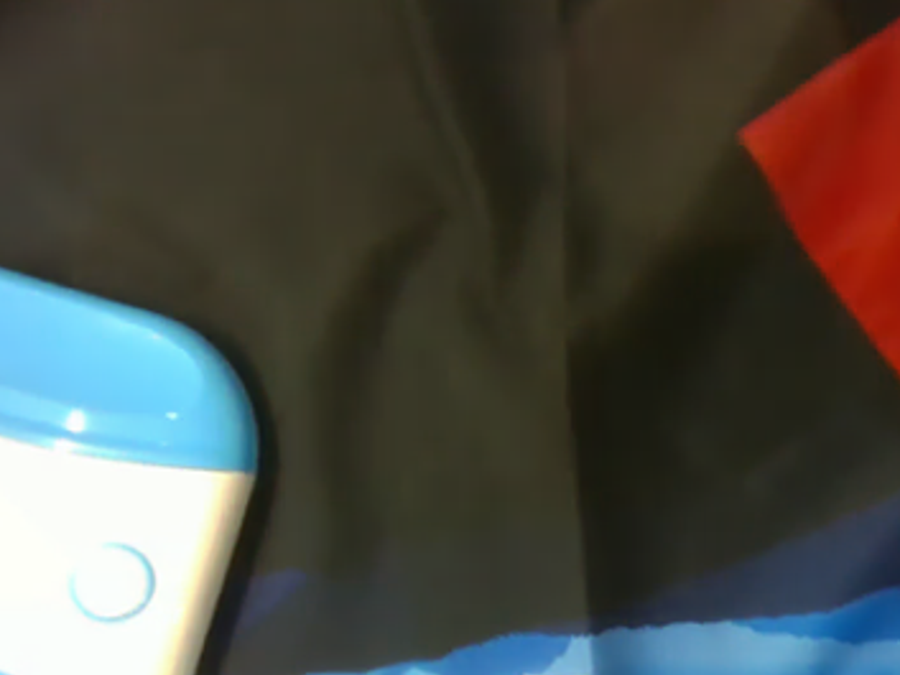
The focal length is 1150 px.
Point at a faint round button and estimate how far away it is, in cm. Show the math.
Location: (113, 579)
Edges: (74, 601), (149, 563)
Size in the image = sqrt((149 - 74)^2 + (601 - 563)^2) = 84 px
Physical size ≈ 2.6 cm
Depth = focal length * physical size / size in the image = 1150 * 2.6 / 84 = 35.6 cm
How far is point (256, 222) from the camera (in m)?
0.40
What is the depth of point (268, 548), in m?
0.40
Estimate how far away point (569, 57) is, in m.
0.41
